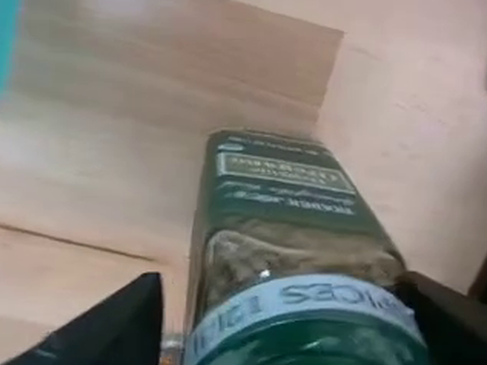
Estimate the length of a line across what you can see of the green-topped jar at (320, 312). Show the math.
Actual size ≈ 4.0 cm
Edge pixels: (189, 312), (410, 312)
Size in the image = 410 − 189 = 221 px
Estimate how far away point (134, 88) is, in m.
0.165
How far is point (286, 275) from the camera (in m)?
0.088
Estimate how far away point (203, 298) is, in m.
0.093
